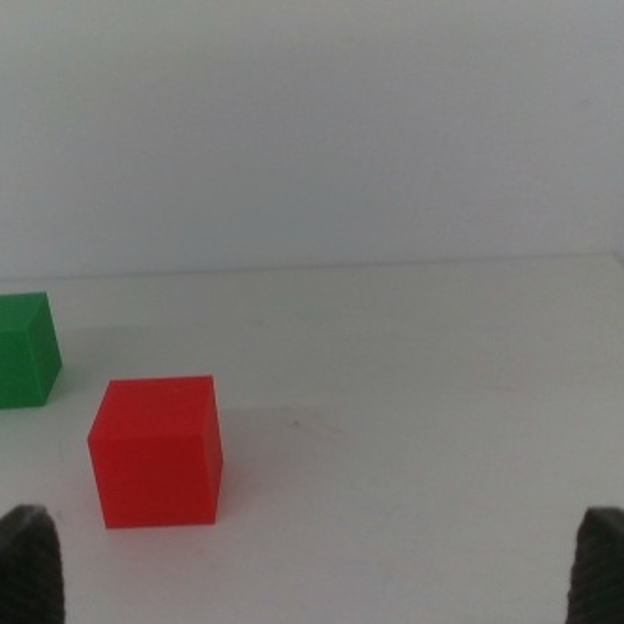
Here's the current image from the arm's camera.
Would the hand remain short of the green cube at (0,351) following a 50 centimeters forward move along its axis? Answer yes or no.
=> No
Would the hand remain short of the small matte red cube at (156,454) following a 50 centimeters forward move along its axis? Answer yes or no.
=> No
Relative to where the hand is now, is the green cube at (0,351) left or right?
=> I'd say left.
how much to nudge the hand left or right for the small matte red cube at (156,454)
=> 5.9 centimeters to the left, more or less.
